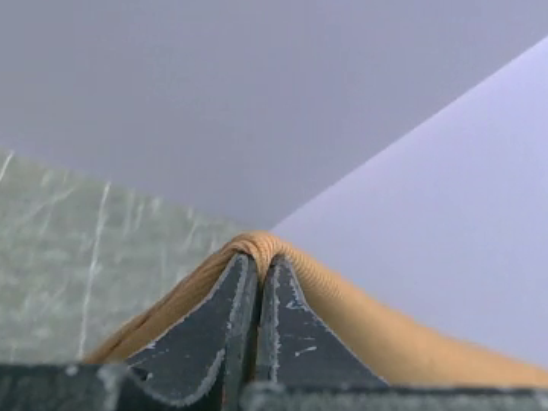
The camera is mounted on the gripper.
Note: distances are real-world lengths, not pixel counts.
Query: distance the point at [501, 89] and the point at [366, 66]
Result: 0.230 metres
Query: If you measured straight from the point at [98, 180] to the point at [422, 258] with a ruler, what would you get?
Result: 0.506 metres
Query: Compute the depth of the point at [501, 89] in camera coordinates.
Result: 0.894 metres
